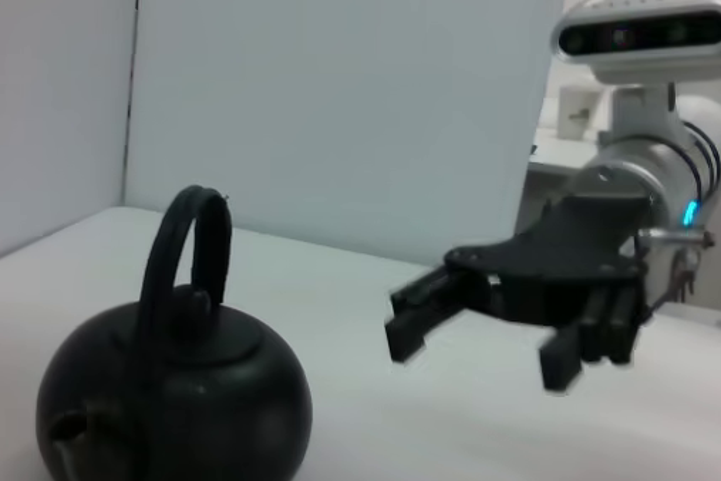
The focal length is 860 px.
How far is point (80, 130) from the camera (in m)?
0.816
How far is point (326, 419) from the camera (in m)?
0.531
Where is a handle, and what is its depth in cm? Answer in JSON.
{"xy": [212, 245], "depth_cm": 44.3}
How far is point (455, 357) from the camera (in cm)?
64.0
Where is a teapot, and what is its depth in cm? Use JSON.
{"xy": [178, 420], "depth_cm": 37.5}
